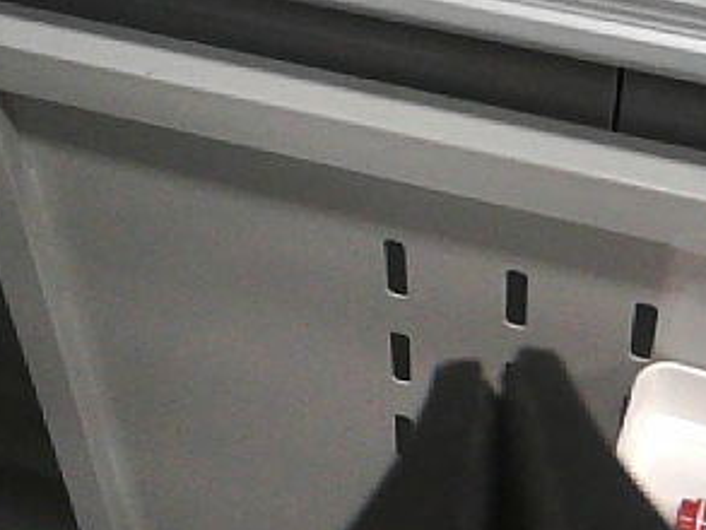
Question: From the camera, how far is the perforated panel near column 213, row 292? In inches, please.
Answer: roughly 16.5 inches

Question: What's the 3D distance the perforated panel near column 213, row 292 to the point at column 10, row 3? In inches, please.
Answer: roughly 4.6 inches

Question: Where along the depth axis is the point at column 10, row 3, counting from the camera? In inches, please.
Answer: roughly 14.5 inches

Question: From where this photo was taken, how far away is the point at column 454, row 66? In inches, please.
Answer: roughly 12.2 inches

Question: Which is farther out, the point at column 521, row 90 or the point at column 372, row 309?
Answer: the point at column 372, row 309

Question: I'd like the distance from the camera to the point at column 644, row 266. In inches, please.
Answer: roughly 13.1 inches

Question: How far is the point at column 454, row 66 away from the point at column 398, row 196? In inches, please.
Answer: roughly 2.2 inches

